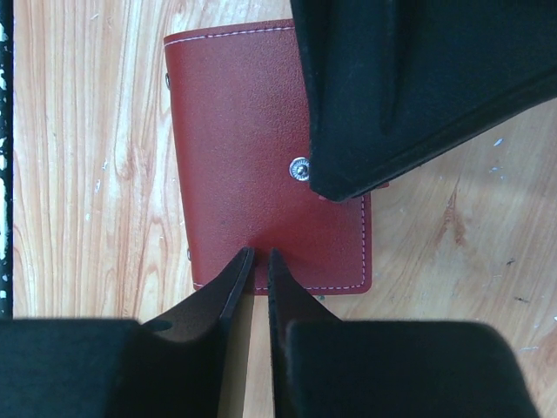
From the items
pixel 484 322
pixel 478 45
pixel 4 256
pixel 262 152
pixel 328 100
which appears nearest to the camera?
pixel 478 45

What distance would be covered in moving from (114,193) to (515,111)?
160 mm

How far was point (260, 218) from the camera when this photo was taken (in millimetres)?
147

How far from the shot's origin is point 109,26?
155 millimetres

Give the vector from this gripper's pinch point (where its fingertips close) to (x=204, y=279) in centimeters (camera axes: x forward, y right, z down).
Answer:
(1.0, -2.4, 1.1)

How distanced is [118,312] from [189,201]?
79 mm

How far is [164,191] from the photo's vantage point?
170mm

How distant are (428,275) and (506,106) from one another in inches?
4.44

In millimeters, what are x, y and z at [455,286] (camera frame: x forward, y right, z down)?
(165, 78, 34)

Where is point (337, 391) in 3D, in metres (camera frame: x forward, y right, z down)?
(0.030, 0.005, 0.015)

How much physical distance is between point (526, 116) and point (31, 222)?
22.5cm

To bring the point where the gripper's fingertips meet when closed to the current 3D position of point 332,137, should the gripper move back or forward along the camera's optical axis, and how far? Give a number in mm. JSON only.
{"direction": "back", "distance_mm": 45}

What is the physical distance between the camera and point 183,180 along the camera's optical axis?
0.497 feet

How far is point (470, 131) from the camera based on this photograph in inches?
2.94

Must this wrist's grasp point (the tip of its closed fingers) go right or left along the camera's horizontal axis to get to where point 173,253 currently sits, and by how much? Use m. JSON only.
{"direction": "left", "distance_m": 0.042}

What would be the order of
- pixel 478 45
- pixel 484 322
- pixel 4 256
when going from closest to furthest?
pixel 478 45 < pixel 484 322 < pixel 4 256

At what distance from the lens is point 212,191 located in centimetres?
14.7

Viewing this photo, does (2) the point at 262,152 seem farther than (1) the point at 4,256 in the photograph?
No

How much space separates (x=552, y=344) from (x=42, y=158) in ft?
0.811

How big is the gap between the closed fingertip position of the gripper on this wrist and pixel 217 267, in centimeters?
2.1

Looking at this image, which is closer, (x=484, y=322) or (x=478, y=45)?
(x=478, y=45)

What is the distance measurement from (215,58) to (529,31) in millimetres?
99

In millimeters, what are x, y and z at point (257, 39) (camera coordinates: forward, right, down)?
(129, -7, -59)

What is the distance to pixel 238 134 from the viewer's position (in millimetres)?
139

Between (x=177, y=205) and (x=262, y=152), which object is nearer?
(x=262, y=152)

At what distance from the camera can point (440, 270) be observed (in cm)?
16.4

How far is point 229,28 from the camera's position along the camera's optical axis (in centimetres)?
13.0
